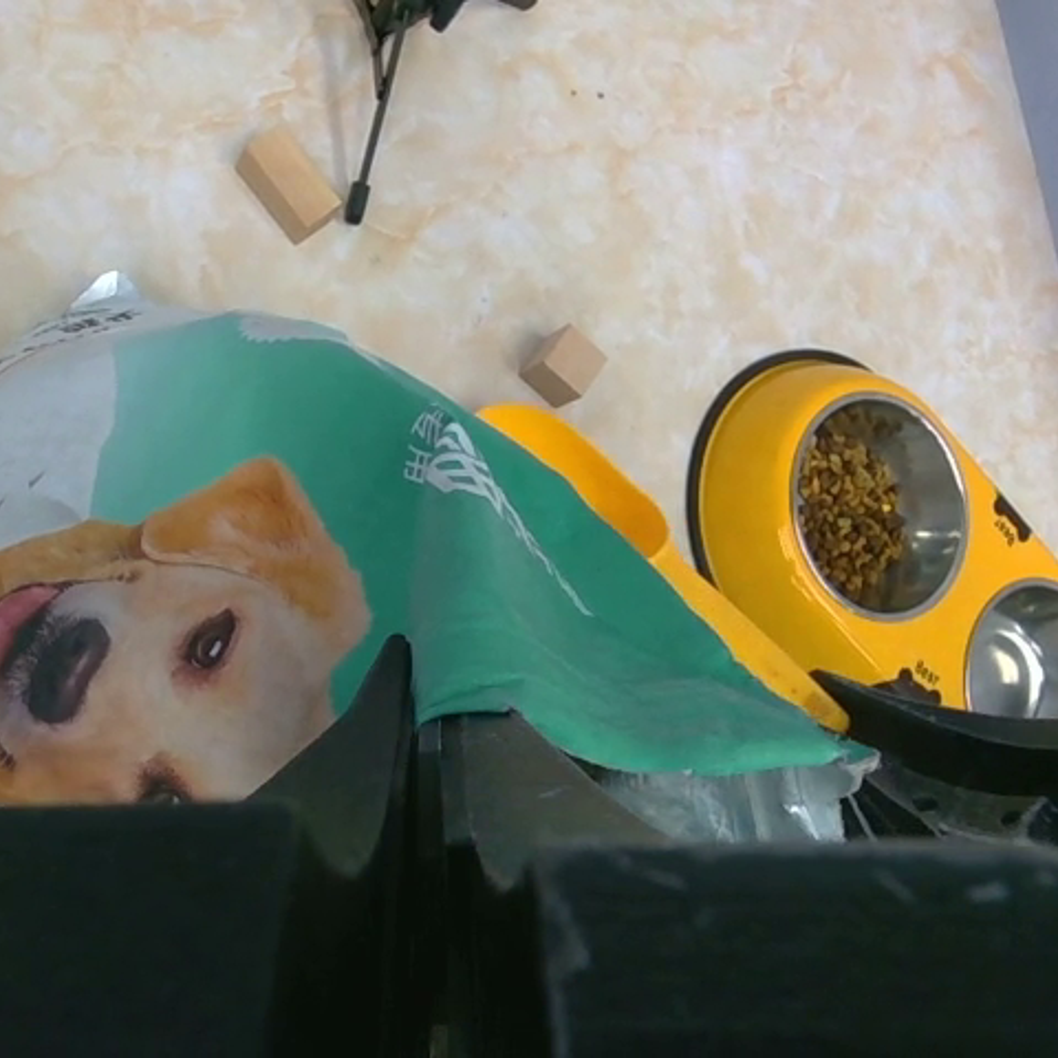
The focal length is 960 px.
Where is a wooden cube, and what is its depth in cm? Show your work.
Position in the image: (285, 181)
Edge pixels: (254, 140), (321, 228)
Apparent size = √((321 - 254)² + (228 - 140)²) = 111 px
Actual size ≈ 5.3 cm
Distance = focal length × actual size / apparent size = 960 × 5.3 / 111 = 45.8 cm
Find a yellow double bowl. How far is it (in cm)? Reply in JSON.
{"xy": [973, 627], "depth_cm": 58.9}
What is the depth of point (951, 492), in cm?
60.0
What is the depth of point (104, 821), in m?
0.03
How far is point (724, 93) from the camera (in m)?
0.62
